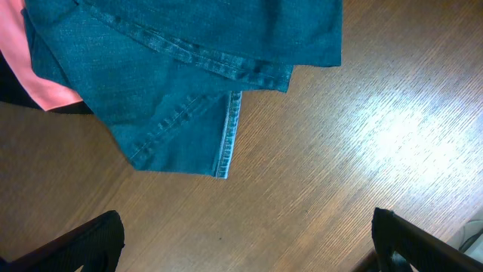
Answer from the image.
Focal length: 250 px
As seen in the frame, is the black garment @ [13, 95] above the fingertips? yes
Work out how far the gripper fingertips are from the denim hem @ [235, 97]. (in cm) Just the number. 19.8
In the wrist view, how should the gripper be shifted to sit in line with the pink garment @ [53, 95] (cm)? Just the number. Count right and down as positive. (-18.2, -0.8)
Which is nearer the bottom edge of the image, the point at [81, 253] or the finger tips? the point at [81, 253]
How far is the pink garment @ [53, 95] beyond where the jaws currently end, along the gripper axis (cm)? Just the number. 15.8
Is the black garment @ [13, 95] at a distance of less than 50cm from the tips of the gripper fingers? yes
